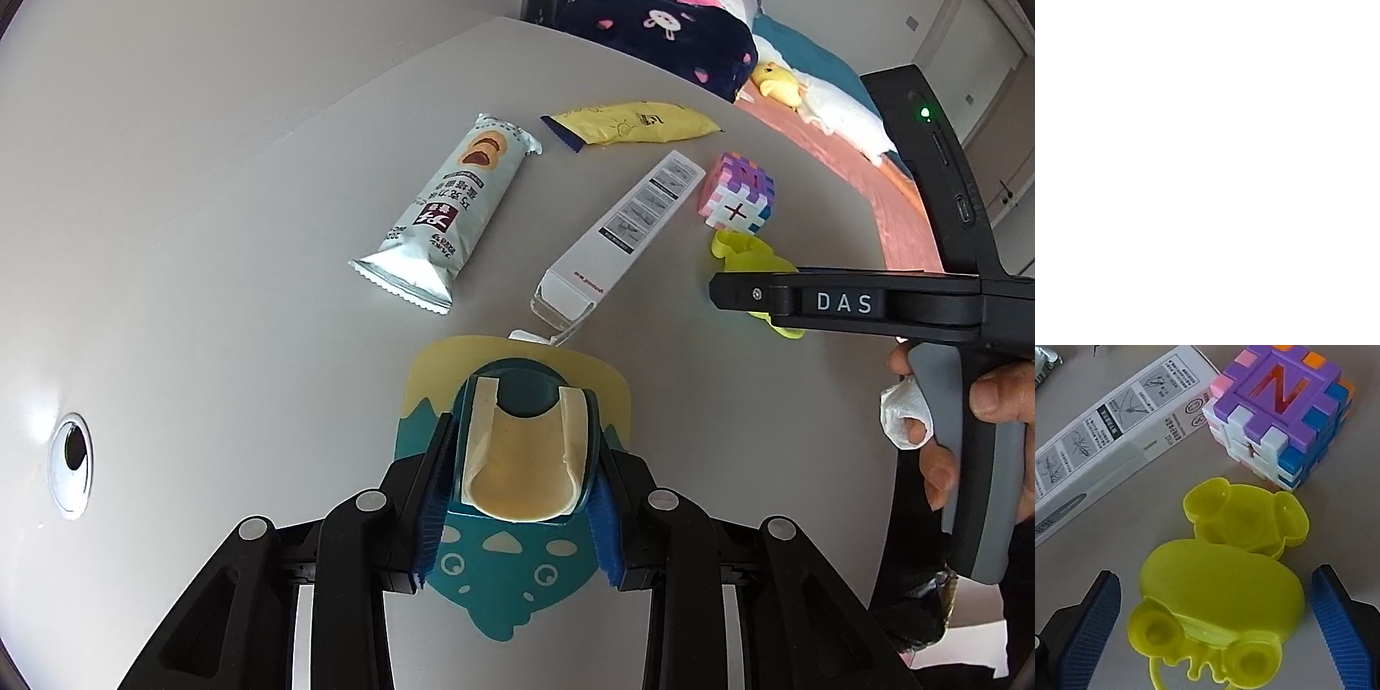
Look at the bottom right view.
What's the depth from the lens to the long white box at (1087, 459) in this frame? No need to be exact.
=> 13cm.
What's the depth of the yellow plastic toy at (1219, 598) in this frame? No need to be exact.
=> 10cm.
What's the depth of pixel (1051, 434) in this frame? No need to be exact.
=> 17cm.
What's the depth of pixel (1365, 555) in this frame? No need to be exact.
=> 12cm.
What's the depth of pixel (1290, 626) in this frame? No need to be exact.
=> 10cm.
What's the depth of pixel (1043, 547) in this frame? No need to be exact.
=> 15cm.
